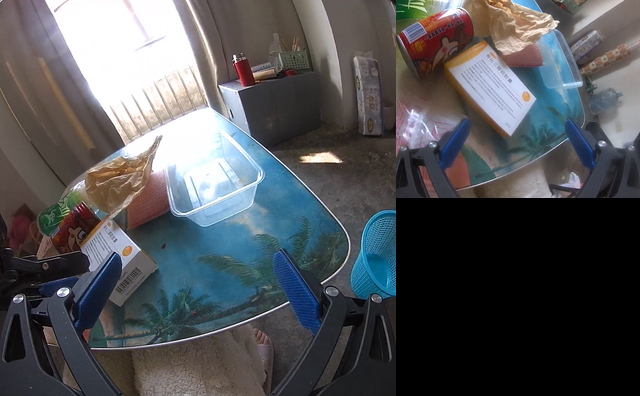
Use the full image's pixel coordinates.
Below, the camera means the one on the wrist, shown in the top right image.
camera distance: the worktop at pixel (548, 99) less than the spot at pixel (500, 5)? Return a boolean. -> False
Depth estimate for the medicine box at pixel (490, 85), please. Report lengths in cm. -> 13.7 cm.
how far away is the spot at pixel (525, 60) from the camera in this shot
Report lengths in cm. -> 19.9 cm.
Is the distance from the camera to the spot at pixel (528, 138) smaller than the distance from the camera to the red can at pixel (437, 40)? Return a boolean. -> False
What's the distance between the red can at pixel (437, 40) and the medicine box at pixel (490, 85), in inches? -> 3.1 in.
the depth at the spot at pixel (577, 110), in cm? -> 29.1 cm.
